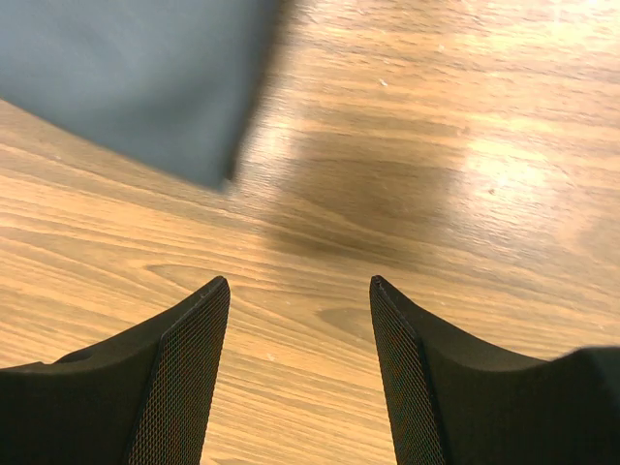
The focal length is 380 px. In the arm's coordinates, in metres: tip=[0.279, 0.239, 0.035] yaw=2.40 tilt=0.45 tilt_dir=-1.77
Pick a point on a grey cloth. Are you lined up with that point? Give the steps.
Grey cloth: pixel (151, 79)
Going straight down, the gripper lands at: (310, 257)
Error right in the image ≈ -0.060 m
Error up in the image ≈ 0.073 m
Image right, in the arm's axes = (cos(yaw), sin(yaw)) = (cos(2.40), sin(2.40)) = (-0.737, 0.675)
Image up, in the arm's axes = (-sin(yaw), cos(yaw)) = (-0.675, -0.737)
Move = error right × image right + error up × image up = -0.060 × (-0.737, 0.675) + 0.073 × (-0.675, -0.737) = (-0.005, -0.094) m
New position = tip + move = (0.279, 0.239) + (-0.005, -0.094) = (0.274, 0.145) m
Distance to move = √((-0.005)² + (-0.094)²) = 0.094 m
Lined up (within 0.02 m)? 0.094 ≥ 0.02, so no
